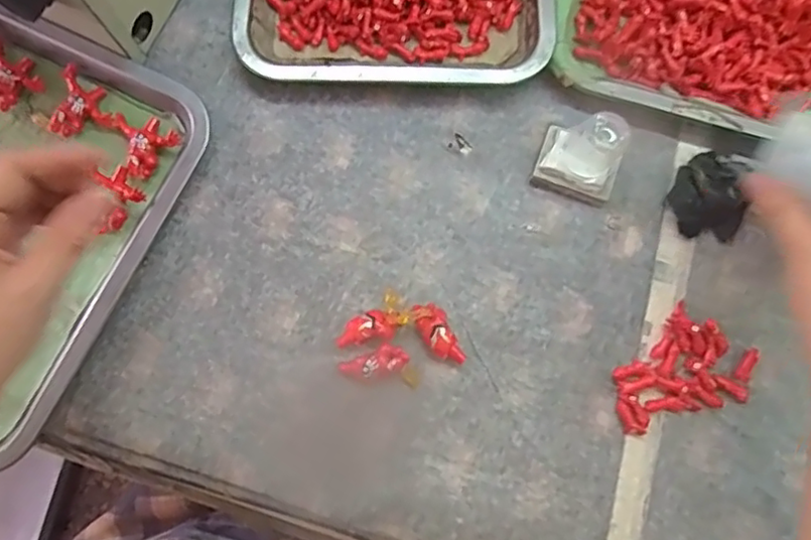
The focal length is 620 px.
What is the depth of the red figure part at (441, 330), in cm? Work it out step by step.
Edge pixels: (430, 303), (459, 364)
Actual span ~ 4.1 cm
Apparent span = sqrt((459 - 430)**2 + (364 - 303)**2) = 68 px
Depth = focal length * actual span / apparent span = 620 * 4.1 / 68 = 37.4 cm
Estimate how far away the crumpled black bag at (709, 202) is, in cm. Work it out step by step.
Edge pixels: (718, 152), (718, 241)
Actual span ~ 5.7 cm
Apparent span = 241 - 152 = 89 px
Depth = focal length * actual span / apparent span = 620 * 5.7 / 89 = 39.7 cm
